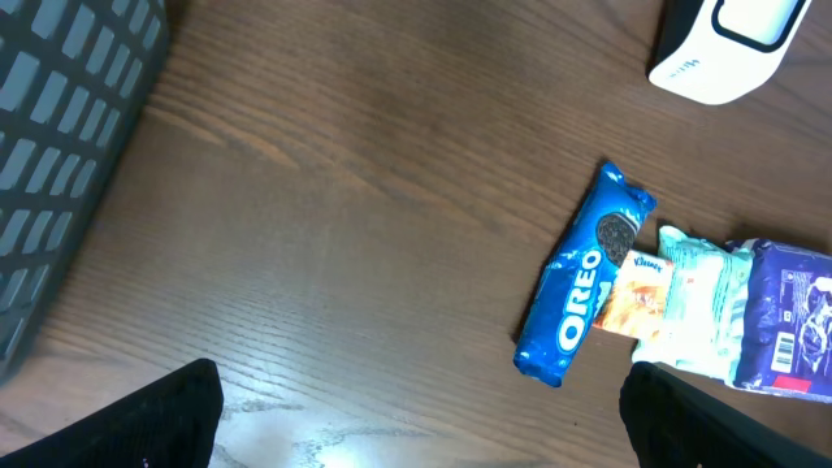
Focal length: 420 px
The purple pack at column 784, row 369 within 66 centimetres of the fingers' ends? Answer in JSON.
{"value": true}

Is the glossy blue cookie packet at column 579, row 274 less than 10 centimetres from where the fingers end? Answer in JSON.
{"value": false}

